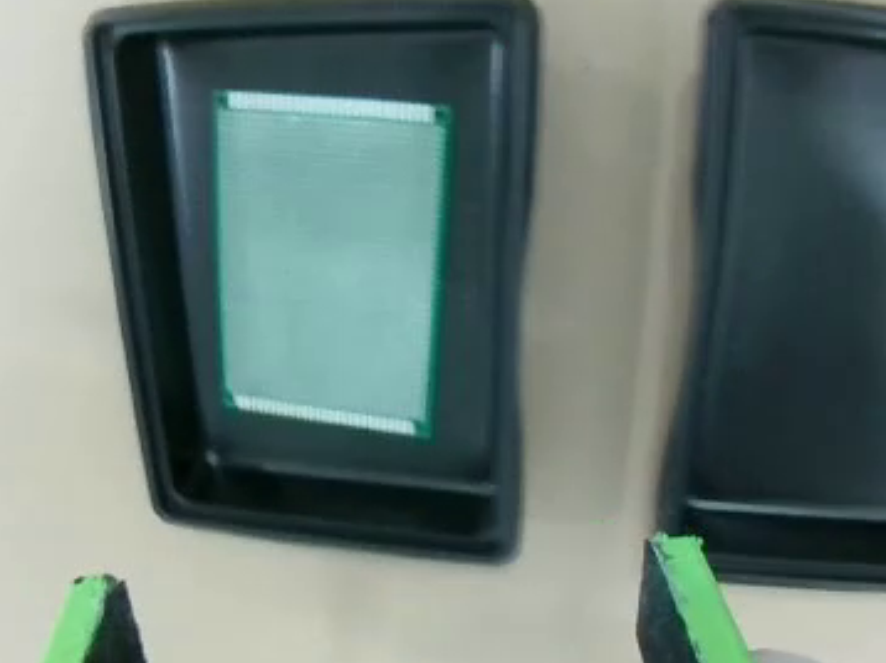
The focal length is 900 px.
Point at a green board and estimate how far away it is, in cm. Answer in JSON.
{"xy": [327, 179], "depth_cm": 28.8}
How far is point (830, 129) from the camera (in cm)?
24.9
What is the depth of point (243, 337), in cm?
31.8
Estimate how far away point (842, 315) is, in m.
0.271
